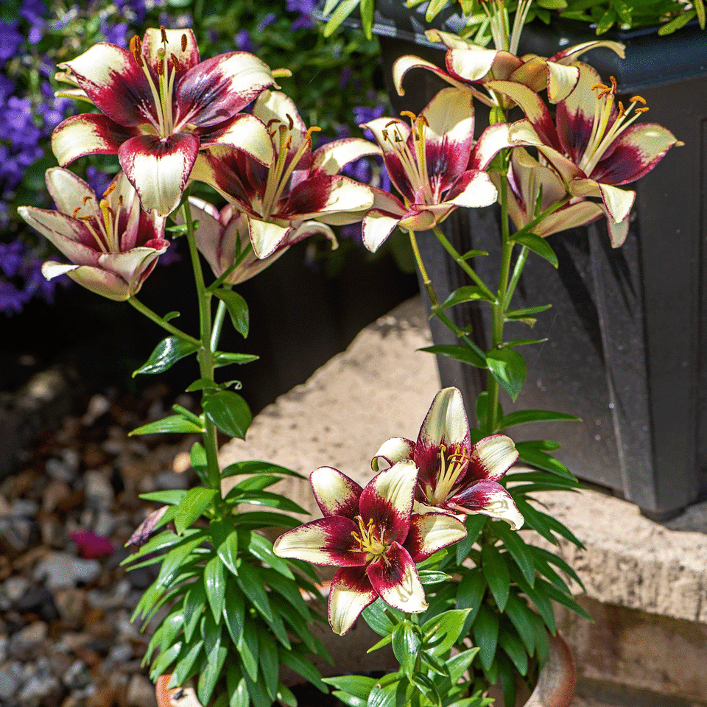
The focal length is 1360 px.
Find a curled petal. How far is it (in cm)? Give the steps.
Pixel: (322, 543)
Endpoints: (275, 542), (365, 553)
Span in the image = sqrt((365 - 275)^2 + (553 - 542)^2) = 91 px
Actual span ≈ 5.6 cm
Distance from the camera = focal length * actual span / span in the image = 1360 * 5.6 / 91 = 83.7 cm
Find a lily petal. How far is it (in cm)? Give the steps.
Pixel: (441, 431)
Endpoints: (421, 481), (458, 389)
Span in the image = sqrt((458 - 421)^2 + (481 - 389)^2) = 99 px
Actual span ≈ 6.4 cm
Distance from the camera = focal length * actual span / span in the image = 1360 * 6.4 / 99 = 87.9 cm
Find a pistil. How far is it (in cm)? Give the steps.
Pixel: (605, 124)
Endpoints: (585, 173), (616, 79)
Span in the image = sqrt((616 - 585)^2 + (173 - 79)^2) = 99 px
Actual span ≈ 6.6 cm
Distance from the camera = focal length * actual span / span in the image = 1360 * 6.6 / 99 = 90.7 cm
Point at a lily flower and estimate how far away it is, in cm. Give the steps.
Pixel: (501, 67)
Endpoints: (395, 65), (622, 56)
Span in the image = sqrt((622 - 395)^2 + (65 - 56)^2) = 227 px
Actual span ≈ 15.1 cm
Distance from the camera = focal length * actual span / span in the image = 1360 * 15.1 / 227 = 90.5 cm
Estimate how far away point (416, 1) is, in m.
1.053
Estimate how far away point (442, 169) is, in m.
0.929
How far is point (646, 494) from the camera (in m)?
1.205
